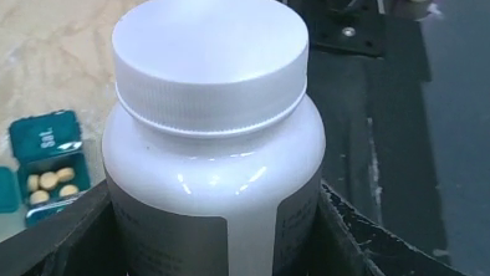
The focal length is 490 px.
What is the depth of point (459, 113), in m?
0.397
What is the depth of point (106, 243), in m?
0.113
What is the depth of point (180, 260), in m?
0.100
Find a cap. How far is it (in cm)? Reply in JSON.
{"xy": [210, 61], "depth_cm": 8.7}
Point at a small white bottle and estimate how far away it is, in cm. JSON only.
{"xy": [214, 142], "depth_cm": 8.9}
